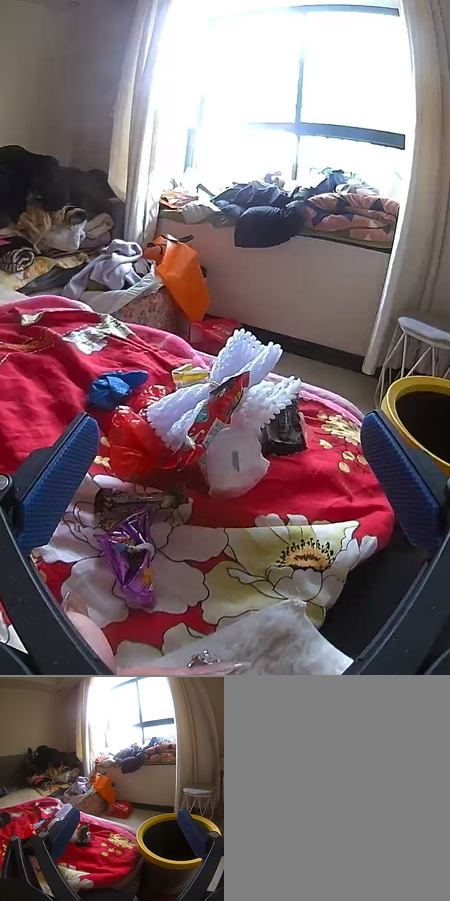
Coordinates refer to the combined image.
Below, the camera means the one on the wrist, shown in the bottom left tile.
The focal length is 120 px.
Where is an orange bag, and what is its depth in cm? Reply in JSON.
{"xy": [104, 788], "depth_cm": 164.7}
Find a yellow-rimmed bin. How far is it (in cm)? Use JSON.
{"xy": [170, 844], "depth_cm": 42.7}
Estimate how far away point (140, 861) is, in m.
0.295
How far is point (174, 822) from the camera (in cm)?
42.2
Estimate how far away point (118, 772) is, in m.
1.831
